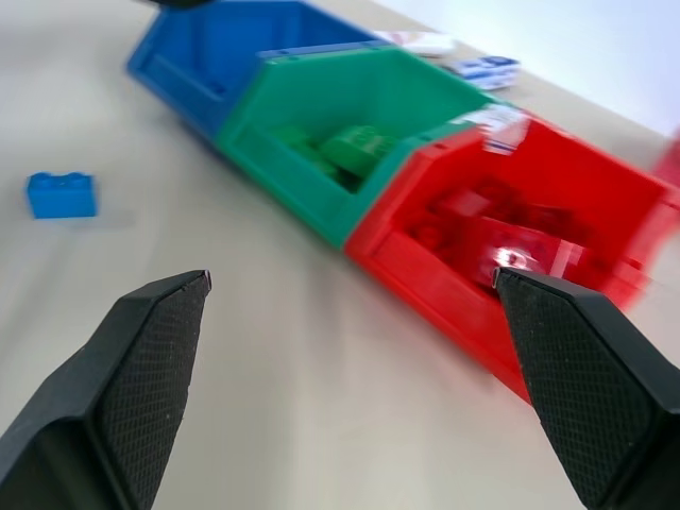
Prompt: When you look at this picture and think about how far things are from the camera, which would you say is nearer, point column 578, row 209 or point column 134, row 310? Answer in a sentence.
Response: In the depth comparison of point column 578, row 209 and point column 134, row 310, the closer one is point column 134, row 310.

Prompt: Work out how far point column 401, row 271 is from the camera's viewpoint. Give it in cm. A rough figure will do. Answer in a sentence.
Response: Relative to the camera, point column 401, row 271 sits at a depth of 22 centimeters.

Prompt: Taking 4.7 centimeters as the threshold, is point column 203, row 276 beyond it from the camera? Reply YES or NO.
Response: YES

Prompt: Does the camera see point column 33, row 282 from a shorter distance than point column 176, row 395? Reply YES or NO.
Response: NO

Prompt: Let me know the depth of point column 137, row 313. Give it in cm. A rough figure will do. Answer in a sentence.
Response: Point column 137, row 313 has a depth from the camera of 7 centimeters.

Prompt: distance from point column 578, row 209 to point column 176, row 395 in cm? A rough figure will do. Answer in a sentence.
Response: Point column 578, row 209 and point column 176, row 395 are 29 centimeters apart.

